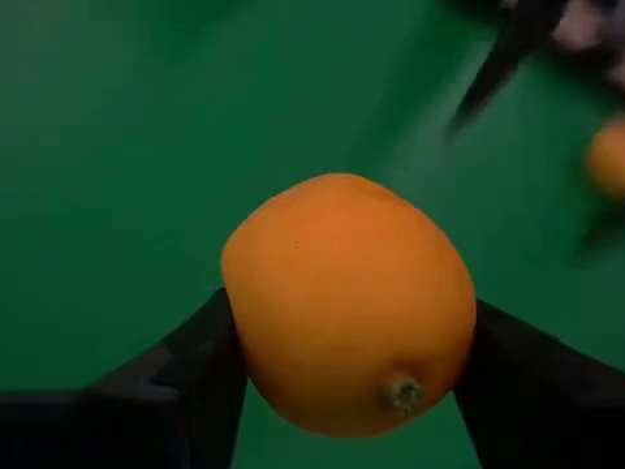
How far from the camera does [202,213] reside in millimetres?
322

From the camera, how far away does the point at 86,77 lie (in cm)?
34.2

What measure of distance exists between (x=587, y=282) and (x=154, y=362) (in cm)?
47.8

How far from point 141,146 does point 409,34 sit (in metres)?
0.370

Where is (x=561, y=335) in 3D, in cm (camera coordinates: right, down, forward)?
(23.0, 9.3, 38.5)

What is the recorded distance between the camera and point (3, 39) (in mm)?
331

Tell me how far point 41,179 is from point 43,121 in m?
0.050

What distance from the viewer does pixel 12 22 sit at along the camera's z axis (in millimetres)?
342

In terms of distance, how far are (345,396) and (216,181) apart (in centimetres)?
28.4

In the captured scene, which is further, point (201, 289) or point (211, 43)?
point (211, 43)

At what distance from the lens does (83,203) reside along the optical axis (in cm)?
29.4

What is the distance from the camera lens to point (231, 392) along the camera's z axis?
82 mm

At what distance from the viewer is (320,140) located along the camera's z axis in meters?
0.396

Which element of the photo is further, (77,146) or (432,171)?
(432,171)

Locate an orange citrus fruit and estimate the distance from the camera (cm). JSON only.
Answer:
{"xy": [347, 304], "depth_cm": 7.6}

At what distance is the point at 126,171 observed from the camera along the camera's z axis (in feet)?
1.037

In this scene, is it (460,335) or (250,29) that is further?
(250,29)

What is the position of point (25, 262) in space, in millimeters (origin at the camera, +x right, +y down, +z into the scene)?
(-182, 18, 265)
